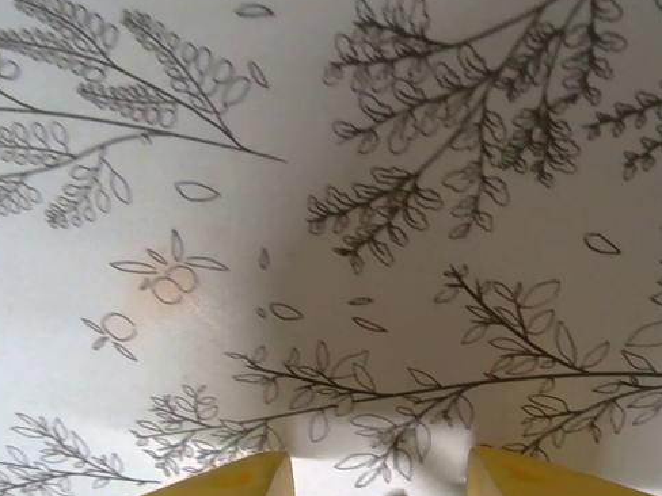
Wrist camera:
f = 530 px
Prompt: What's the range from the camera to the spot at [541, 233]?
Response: about 7.5 centimeters

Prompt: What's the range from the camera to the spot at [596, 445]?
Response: about 8.6 centimeters

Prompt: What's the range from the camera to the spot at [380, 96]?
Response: about 7.3 centimeters

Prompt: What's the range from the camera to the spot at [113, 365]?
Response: about 9.9 centimeters

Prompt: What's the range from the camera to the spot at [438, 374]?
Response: about 8.7 centimeters

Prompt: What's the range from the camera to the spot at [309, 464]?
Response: about 9.9 centimeters

